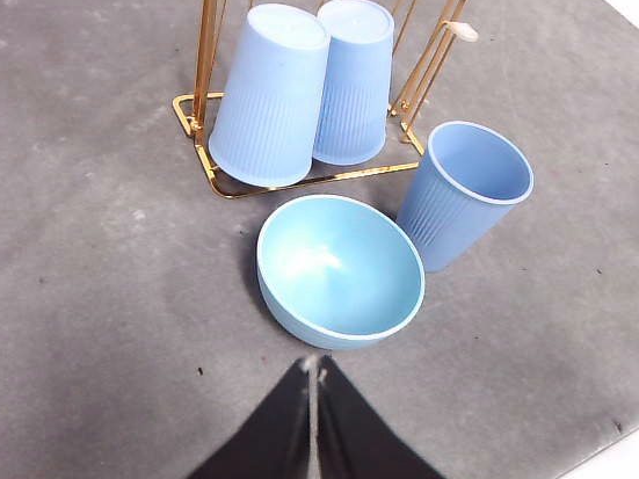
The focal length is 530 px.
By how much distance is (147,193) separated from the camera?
16.62 inches

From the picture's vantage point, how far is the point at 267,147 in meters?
0.378

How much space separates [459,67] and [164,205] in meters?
0.445

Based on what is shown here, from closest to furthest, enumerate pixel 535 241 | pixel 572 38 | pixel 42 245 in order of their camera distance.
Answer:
pixel 42 245
pixel 535 241
pixel 572 38

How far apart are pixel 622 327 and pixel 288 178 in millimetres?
331

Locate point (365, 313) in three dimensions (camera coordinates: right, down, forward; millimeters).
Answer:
(34, 55, 387)

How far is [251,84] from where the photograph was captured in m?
0.352

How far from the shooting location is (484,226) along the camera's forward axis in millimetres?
395

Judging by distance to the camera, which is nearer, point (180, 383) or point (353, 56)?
point (180, 383)

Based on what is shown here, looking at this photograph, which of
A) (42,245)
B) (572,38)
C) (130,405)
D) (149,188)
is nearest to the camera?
(130,405)

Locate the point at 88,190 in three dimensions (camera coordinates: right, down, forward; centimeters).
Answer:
(-17.9, -3.8, 40.8)

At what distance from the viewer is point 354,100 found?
0.400 meters

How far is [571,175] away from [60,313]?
537mm

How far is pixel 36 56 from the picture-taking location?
0.482 m

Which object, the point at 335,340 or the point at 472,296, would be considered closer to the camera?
the point at 335,340

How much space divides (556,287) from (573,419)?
4.98 inches

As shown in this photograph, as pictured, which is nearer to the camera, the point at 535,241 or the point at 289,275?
the point at 289,275

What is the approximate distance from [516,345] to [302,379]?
368 mm

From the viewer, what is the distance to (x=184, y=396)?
332 millimetres

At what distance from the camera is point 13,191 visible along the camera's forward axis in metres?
0.389

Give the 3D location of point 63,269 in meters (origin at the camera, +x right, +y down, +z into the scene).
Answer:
(-0.176, 0.021, 0.362)

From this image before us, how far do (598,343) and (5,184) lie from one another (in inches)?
19.53

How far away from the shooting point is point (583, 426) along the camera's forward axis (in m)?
0.402
